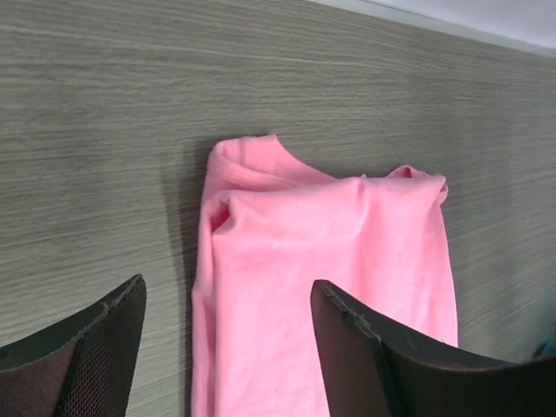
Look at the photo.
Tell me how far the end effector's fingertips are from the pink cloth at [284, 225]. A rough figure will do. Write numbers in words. Ten centimetres.
